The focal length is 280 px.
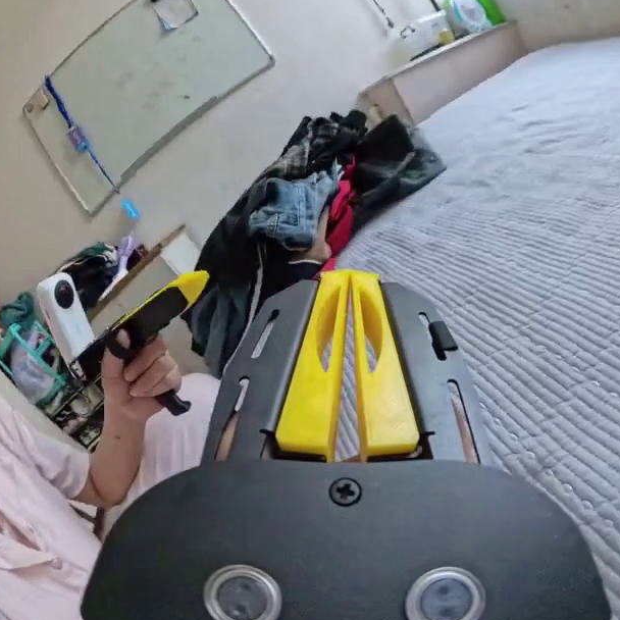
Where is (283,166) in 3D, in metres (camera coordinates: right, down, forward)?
(-0.069, -0.334, 0.621)

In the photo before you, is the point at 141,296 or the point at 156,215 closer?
the point at 141,296

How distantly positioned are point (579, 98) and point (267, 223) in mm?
914

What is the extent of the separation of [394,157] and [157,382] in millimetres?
676

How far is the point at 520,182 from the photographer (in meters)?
0.372

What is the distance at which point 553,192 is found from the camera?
0.997 ft

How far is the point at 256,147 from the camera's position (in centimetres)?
158.7

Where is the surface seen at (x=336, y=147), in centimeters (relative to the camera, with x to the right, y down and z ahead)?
(5.9, -42.2, 66.5)

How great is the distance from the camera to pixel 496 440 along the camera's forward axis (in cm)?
18.3

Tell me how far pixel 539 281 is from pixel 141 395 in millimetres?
450

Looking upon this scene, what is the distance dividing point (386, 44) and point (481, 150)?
1661 millimetres

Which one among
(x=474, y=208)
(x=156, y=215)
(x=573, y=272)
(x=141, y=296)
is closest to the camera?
(x=573, y=272)

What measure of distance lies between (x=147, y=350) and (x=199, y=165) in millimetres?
1660

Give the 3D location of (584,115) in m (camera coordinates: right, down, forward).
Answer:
(0.623, -0.430, 0.348)

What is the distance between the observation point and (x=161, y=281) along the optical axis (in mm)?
1228

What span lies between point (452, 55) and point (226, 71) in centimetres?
141.6

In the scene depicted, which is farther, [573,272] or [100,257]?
[100,257]

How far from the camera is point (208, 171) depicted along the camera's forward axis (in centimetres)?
159.3

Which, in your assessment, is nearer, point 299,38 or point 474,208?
point 474,208

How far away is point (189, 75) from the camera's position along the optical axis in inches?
51.60

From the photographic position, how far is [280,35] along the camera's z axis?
50.56 inches

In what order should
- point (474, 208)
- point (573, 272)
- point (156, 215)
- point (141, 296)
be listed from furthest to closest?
1. point (156, 215)
2. point (141, 296)
3. point (474, 208)
4. point (573, 272)

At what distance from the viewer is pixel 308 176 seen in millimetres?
647
